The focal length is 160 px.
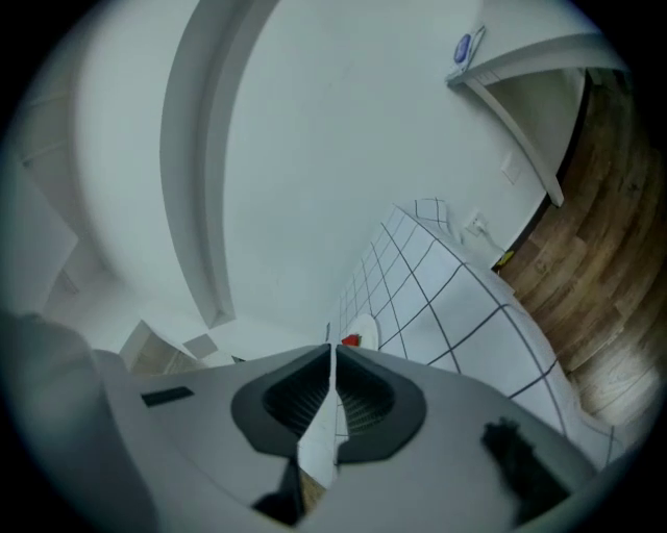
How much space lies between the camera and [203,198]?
1.619ft

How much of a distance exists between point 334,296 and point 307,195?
480 mm

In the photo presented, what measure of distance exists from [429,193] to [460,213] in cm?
15.5

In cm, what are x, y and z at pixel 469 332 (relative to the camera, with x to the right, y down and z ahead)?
(13.5, 6.8, 12.3)

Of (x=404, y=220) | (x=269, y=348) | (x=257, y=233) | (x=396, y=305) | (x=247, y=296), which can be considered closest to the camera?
(x=396, y=305)

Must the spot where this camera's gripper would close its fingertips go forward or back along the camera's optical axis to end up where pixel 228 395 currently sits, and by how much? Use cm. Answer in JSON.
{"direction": "back", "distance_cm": 6.9}

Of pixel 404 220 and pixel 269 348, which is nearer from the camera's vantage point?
pixel 404 220

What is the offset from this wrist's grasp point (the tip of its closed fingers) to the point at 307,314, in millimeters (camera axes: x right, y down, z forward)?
(-150, 237, 781)

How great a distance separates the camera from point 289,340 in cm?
104.9

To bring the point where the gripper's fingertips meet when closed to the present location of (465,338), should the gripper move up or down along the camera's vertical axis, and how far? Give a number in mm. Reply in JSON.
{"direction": "down", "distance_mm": 22}

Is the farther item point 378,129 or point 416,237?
point 378,129

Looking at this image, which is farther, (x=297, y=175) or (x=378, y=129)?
(x=297, y=175)

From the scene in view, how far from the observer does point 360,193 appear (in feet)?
1.536

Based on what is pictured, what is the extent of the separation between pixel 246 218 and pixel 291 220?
18.3 cm

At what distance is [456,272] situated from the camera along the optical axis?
6.41 inches

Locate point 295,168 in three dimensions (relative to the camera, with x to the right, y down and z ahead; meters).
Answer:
(-0.121, -0.299, 0.432)

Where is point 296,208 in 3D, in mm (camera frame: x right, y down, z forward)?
(-131, -193, 513)

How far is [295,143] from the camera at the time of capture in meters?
0.387

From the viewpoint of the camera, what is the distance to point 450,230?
435mm

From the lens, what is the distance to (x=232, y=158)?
410 millimetres

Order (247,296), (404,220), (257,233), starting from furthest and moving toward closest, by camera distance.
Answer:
(247,296) > (257,233) > (404,220)

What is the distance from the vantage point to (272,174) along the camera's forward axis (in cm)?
44.5

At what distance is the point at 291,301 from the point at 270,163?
0.650 metres

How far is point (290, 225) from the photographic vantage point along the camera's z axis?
0.553 metres

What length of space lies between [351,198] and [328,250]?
0.215 m

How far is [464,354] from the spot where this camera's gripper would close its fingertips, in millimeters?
141

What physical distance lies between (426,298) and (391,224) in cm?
24.5
